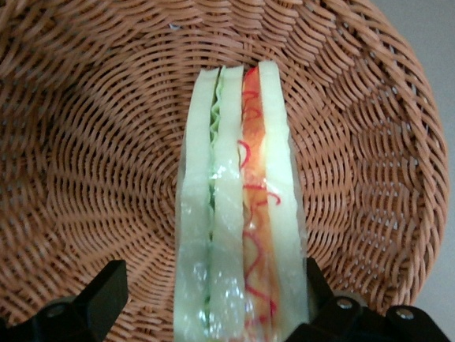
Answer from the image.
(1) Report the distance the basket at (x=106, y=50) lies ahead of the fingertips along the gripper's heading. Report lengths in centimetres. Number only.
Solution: 4.4
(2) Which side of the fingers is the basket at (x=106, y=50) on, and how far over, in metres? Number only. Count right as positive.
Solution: -0.079
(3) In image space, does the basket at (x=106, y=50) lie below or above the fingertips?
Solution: above
